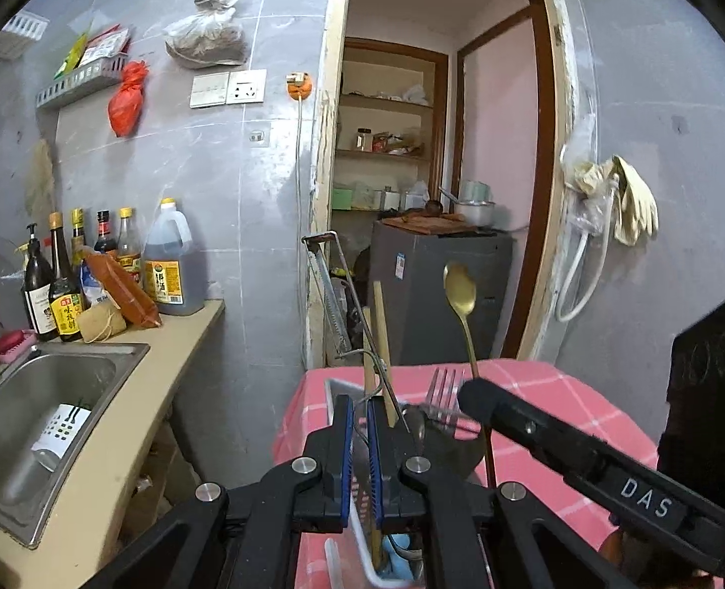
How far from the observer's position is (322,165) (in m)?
0.650

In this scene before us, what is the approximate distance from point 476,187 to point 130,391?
62.47 inches

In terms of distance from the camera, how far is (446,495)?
6.1 cm

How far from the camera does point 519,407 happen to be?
111 millimetres

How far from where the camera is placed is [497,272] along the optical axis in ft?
4.094

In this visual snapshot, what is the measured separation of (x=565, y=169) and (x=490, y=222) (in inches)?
23.21

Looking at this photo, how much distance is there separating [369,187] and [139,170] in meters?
1.603

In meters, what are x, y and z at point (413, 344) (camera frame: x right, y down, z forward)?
(0.210, 0.204, 1.245)

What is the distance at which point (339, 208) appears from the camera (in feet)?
5.873

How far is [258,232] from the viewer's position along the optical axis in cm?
65.9

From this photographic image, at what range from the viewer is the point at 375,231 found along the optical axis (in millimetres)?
1505

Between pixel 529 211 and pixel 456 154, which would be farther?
pixel 456 154

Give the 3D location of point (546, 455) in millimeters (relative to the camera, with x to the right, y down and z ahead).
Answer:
(68, 57, 88)

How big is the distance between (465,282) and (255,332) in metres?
0.664

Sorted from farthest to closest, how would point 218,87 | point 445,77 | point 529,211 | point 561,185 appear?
point 445,77, point 529,211, point 561,185, point 218,87

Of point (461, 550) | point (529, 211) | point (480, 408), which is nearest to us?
point (461, 550)

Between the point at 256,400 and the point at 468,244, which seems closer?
the point at 256,400

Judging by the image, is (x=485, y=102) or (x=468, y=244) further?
(x=485, y=102)

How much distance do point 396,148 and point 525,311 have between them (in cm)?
141.7

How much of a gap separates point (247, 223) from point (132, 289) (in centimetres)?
29.1

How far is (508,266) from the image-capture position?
1.255 m

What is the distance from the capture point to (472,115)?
152.2 cm

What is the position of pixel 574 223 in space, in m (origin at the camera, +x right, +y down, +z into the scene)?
(0.588, -0.213, 0.701)
